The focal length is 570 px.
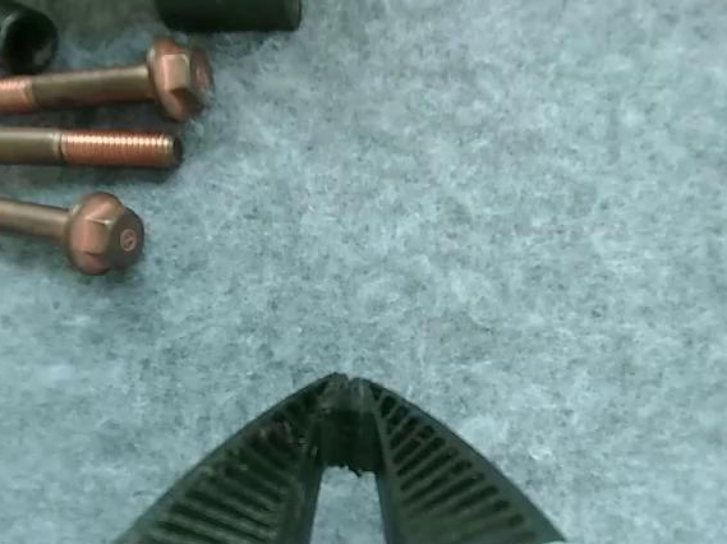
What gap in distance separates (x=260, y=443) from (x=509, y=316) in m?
0.067

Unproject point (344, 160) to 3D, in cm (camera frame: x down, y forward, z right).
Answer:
(-2.9, 15.0, -0.5)

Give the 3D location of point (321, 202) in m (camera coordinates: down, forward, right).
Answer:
(-0.018, 0.149, -0.011)

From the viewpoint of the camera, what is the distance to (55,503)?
5.66 inches

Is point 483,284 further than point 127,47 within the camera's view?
No

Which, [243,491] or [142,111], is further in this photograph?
[142,111]

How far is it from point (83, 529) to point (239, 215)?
0.278ft

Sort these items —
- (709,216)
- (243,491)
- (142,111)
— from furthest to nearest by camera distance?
(142,111), (709,216), (243,491)

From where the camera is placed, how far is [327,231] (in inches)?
5.80

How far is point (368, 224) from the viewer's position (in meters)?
0.146

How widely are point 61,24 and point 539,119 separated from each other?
5.31 inches

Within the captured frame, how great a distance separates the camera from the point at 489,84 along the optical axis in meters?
0.149

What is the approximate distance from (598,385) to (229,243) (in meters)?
0.097

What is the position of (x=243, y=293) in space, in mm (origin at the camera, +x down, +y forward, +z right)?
(5, 147, -30)

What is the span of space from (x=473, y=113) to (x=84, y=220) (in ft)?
0.321

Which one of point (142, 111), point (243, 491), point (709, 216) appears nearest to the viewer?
point (243, 491)

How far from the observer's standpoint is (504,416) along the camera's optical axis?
13.5cm

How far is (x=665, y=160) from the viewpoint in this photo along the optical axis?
0.141 m

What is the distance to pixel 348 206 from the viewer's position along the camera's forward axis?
0.485 ft

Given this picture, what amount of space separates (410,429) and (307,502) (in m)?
0.025

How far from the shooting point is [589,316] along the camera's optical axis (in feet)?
0.447

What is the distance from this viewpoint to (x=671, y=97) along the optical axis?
14.3 centimetres
